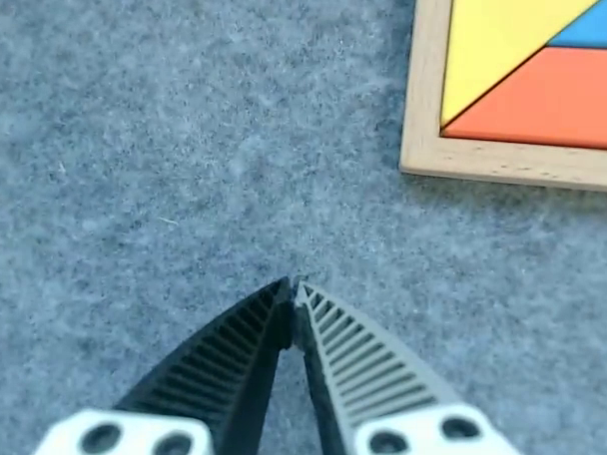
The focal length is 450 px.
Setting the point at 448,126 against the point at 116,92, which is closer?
the point at 448,126

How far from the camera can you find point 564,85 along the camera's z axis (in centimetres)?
11.4

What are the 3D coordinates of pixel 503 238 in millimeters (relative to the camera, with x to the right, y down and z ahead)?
(55, 3, 125)

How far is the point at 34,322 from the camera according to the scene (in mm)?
147

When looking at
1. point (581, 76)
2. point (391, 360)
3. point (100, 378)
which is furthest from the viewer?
point (100, 378)

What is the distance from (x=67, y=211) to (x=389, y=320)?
10.7cm

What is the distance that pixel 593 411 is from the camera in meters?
0.119

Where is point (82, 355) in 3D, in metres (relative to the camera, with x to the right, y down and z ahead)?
(-0.070, 0.040, 0.143)

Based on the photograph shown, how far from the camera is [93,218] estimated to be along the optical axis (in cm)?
14.5

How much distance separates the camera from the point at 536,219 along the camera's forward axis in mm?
123

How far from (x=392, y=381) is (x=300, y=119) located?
0.081 m

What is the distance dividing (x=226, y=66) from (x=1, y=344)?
0.116 m

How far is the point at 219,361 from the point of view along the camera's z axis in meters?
0.095

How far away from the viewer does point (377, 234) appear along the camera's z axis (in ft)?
0.427

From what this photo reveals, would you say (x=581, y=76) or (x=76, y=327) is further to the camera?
(x=76, y=327)

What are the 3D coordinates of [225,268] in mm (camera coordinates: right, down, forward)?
(-24, 13, 137)

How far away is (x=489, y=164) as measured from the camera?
0.385 feet

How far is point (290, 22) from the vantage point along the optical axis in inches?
5.38

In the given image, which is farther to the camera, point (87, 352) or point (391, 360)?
point (87, 352)

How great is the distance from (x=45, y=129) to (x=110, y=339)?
0.235ft

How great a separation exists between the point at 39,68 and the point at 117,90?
0.097 ft

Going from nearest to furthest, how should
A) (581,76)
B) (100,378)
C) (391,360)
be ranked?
(391,360) < (581,76) < (100,378)

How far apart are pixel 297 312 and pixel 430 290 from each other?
39 millimetres
